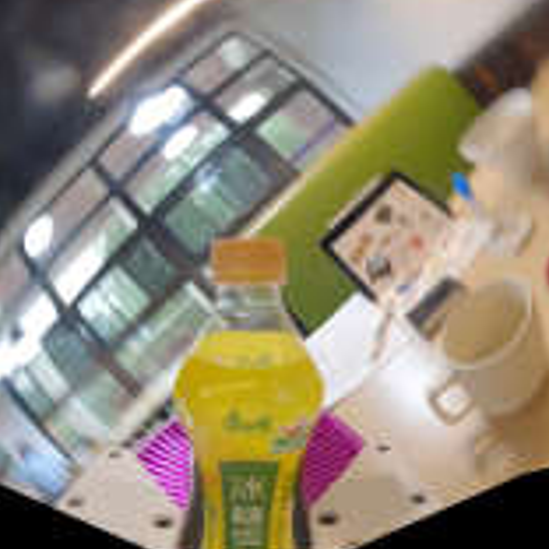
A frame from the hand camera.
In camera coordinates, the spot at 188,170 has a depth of 263.1 centimeters.
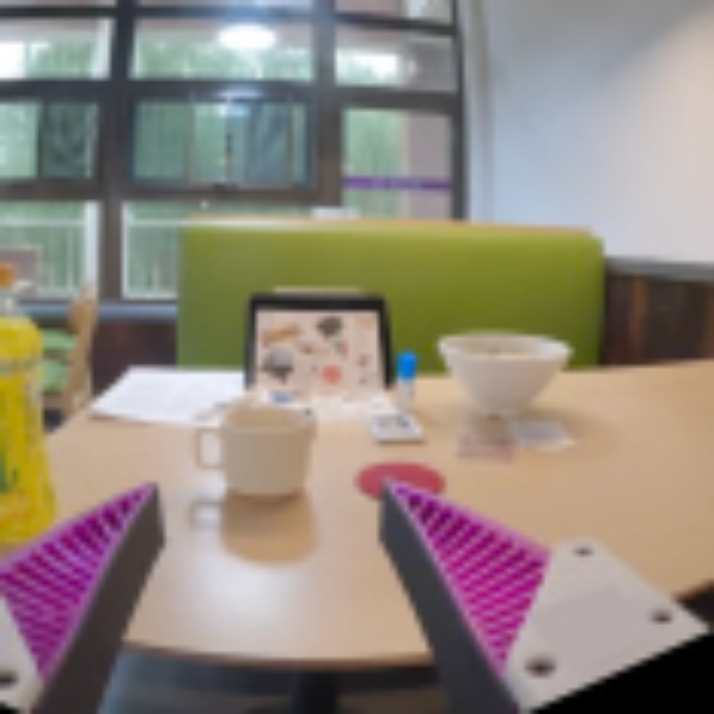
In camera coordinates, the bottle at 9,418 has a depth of 33.6 centimeters.
